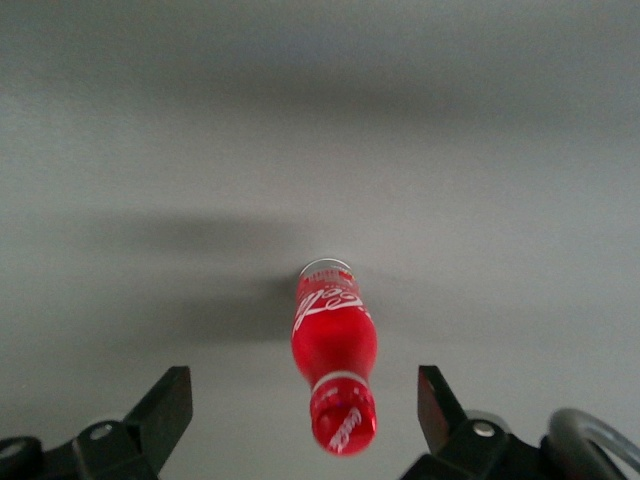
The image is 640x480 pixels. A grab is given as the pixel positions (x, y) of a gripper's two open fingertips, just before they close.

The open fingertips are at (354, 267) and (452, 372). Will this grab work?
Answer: No

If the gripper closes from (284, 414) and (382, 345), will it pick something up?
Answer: Yes

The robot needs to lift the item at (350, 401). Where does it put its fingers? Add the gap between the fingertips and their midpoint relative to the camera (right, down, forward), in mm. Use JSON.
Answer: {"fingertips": [[282, 376], [390, 358]], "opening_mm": 49, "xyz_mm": [5, 57, 174]}

